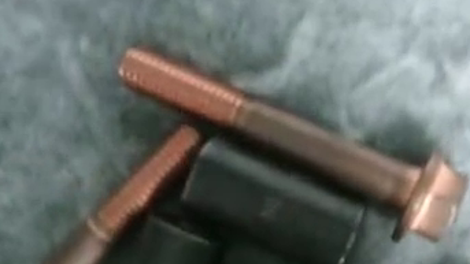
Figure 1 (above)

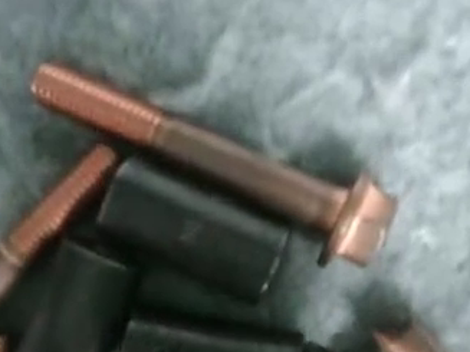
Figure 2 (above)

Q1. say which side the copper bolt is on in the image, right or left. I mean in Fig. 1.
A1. Right.

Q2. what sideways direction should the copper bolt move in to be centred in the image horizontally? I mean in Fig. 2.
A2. Left.

